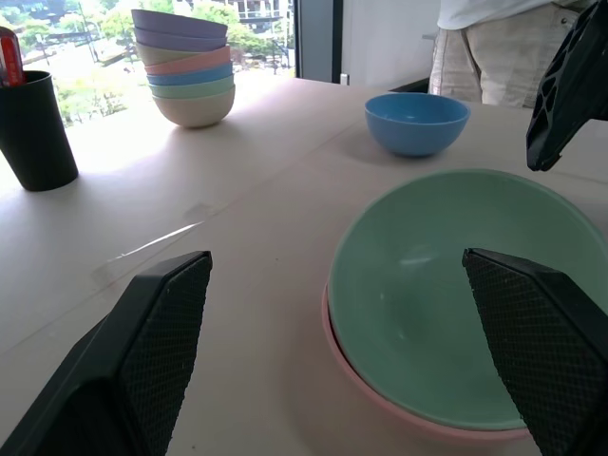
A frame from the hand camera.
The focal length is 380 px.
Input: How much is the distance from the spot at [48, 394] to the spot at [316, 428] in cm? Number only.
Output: 16.8
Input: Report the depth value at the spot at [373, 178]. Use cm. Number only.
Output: 42.3
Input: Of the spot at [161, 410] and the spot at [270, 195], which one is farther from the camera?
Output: spot at [270, 195]
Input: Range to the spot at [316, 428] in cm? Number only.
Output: 19.6
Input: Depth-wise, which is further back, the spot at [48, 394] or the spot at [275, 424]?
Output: spot at [275, 424]
